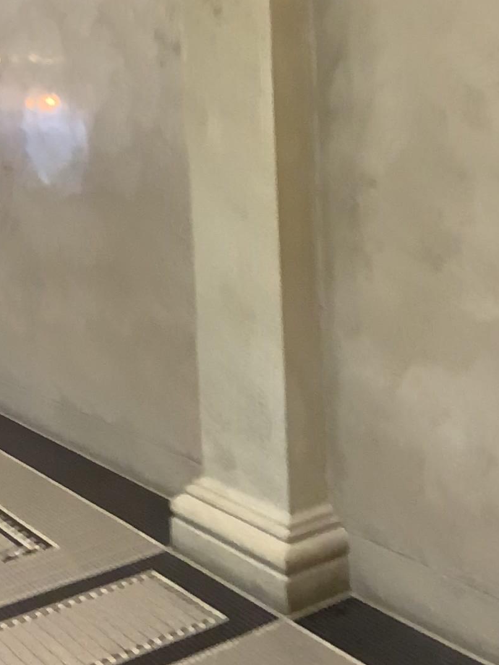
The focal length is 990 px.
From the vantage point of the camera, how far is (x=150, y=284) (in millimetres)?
4301

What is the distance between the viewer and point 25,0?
491cm

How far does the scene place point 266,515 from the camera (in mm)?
3452

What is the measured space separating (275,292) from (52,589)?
1337 millimetres

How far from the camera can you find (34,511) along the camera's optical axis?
4.35 metres

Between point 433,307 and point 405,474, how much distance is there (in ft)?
1.84

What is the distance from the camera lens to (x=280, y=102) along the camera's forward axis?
3125 mm

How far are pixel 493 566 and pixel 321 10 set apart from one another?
1.80 metres

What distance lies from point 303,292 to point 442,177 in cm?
71

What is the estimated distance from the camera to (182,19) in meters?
3.48

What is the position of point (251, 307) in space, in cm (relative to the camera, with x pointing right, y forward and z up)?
(1, 337, 9)

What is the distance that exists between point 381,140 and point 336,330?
0.69 m

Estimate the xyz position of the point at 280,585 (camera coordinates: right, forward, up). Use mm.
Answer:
(104, 3368, -833)

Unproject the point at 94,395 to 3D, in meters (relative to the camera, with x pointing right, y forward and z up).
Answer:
(-0.75, 4.92, -0.30)

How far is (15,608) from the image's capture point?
350cm

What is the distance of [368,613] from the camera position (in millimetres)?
3314

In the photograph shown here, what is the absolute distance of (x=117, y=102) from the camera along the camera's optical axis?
4296 mm
